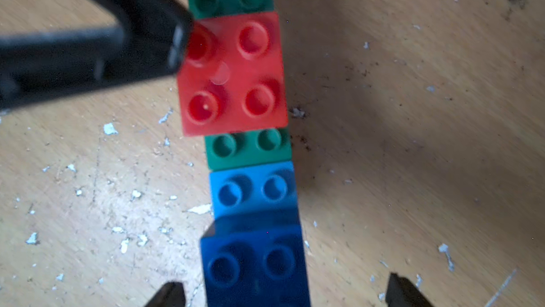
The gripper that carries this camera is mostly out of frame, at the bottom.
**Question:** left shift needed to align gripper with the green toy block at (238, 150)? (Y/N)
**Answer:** Y

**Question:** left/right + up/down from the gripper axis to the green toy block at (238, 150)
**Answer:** left by 1.4 cm, up by 3.1 cm

